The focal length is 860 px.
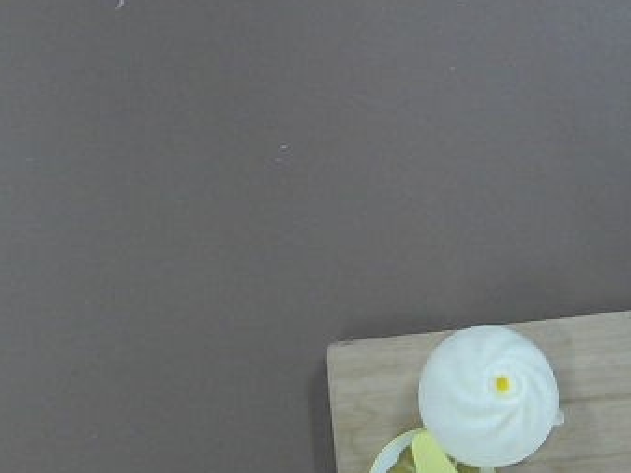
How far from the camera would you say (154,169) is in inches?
17.15

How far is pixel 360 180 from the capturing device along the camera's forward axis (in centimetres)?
43.1

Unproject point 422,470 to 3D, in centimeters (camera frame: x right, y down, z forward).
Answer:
(4.6, 10.0, 36.3)

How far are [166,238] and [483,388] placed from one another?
0.173 meters

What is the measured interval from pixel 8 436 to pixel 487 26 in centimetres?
31.3

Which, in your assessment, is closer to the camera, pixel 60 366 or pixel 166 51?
pixel 60 366

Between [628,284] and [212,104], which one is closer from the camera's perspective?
[628,284]

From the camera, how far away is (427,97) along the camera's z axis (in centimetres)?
44.7

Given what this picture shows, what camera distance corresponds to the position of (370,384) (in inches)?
15.06

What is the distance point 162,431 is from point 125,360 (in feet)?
0.124

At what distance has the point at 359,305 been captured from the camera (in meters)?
0.410

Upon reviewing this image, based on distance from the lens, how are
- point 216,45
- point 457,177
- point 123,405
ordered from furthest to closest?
point 216,45, point 457,177, point 123,405

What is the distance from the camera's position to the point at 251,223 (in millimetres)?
425

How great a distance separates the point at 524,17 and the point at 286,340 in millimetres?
214

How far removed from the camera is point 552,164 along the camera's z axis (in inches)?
17.05

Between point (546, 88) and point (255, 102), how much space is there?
15.0 centimetres

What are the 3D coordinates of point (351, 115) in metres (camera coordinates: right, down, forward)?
(0.018, -0.061, 0.444)

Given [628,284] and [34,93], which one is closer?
[628,284]

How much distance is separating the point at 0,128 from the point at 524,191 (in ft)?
0.868

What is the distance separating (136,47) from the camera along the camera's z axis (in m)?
0.460

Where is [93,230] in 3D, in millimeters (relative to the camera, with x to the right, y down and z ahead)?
(-108, -2, 425)

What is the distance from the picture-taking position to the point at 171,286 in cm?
41.5

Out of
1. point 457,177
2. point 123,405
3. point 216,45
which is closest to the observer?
point 123,405
